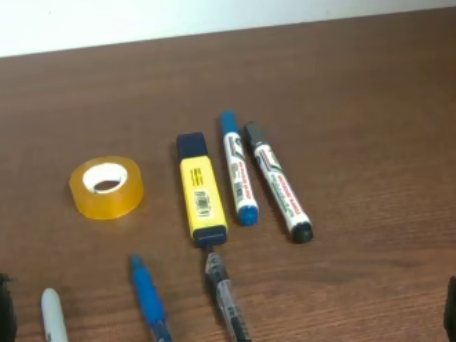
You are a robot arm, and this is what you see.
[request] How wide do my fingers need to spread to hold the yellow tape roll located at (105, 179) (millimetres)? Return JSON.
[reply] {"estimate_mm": 50}
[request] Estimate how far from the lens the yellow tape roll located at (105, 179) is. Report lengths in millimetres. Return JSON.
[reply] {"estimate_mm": 352}
